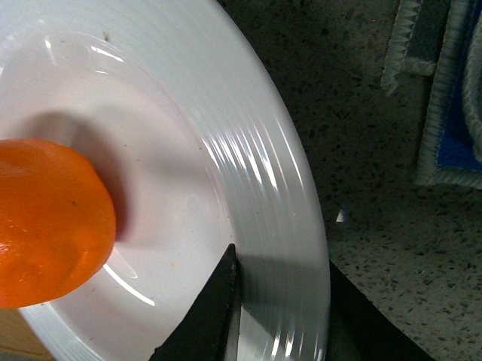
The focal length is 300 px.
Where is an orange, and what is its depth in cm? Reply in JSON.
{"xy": [57, 216], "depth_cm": 10.8}
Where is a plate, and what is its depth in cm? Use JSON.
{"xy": [184, 195], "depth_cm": 12.5}
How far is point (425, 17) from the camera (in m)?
0.085
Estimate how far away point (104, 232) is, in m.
0.126
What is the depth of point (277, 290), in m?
0.083
